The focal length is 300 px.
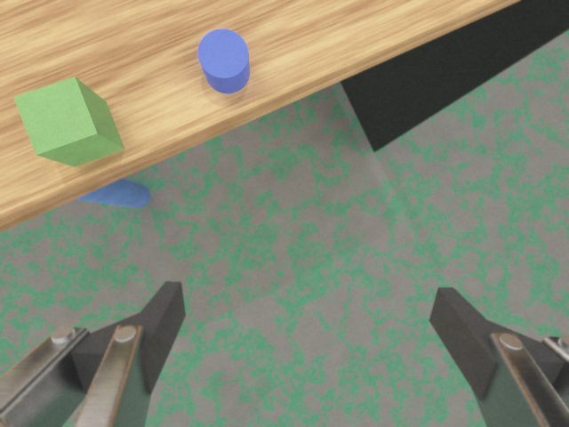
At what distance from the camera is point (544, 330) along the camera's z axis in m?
1.209

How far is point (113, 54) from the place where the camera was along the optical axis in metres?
0.194

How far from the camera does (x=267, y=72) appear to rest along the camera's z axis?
0.201m

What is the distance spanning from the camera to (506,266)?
1206 millimetres

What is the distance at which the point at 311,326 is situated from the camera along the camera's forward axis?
1.135 meters

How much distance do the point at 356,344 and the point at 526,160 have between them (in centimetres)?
102.2

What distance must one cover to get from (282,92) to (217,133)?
5.5 centimetres

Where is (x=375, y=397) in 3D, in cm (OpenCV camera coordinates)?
(34.8, 70.1, 114.4)

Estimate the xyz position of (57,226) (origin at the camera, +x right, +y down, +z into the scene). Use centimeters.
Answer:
(-81.6, 4.6, 107.6)

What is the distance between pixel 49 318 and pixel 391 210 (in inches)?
51.90

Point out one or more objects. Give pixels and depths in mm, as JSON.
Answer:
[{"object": "cube", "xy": [68, 123], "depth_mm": 159}, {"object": "cylinder", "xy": [224, 60], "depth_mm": 178}]

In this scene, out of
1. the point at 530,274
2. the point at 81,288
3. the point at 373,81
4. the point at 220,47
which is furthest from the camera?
the point at 530,274

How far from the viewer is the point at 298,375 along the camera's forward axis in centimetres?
112.4

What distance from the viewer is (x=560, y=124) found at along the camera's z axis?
1249 mm

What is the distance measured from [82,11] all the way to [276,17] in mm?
125

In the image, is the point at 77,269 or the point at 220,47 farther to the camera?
the point at 77,269

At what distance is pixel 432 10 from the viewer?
213 mm

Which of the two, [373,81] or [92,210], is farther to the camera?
[92,210]
